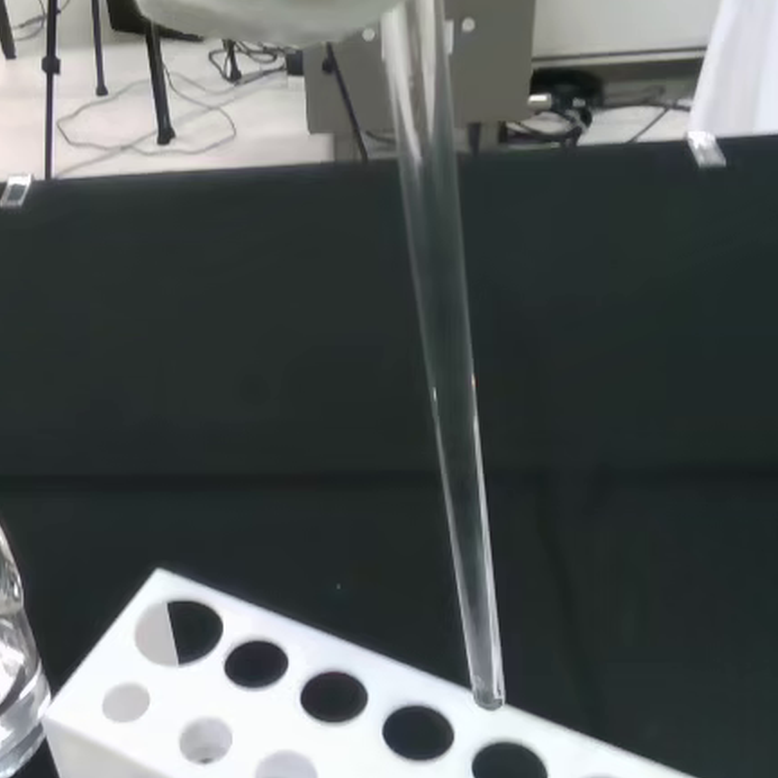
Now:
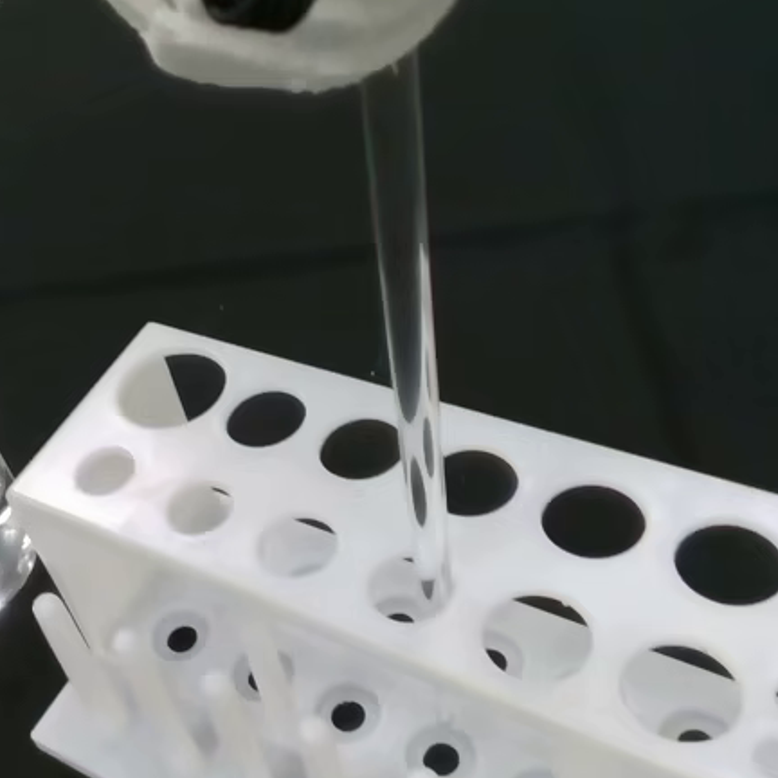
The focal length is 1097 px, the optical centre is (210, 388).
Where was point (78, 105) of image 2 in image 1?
[91, 315]
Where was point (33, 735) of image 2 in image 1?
out of view
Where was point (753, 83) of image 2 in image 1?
[650, 375]
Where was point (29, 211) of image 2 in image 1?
[46, 408]
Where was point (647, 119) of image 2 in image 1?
[564, 395]
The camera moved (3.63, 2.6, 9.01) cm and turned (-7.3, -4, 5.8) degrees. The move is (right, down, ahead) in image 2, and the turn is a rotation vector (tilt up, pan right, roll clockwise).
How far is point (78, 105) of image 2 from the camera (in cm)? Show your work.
In image 1: (91, 315)
Lens distortion: small
With the camera's turn undone = (91, 315) rotated by (7.3, 4, -5.8) degrees = (153, 182)
Disparity in y = 182 - 105 = 77 px
Pixels from centre = 182 - 388 = -206 px
Depth = (focal length * move down - pixels from centre * move ahead) / disparity = (1097 * 2.6 - (-206) * 9.01) / 77 = (2852.2 - (-1856.06)) / 77 = 4708.26 / 77 = 61.1 cm
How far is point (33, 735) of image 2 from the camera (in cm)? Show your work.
In image 1: out of view, so can't triangulate
Depth by eye ~ 33.7 cm
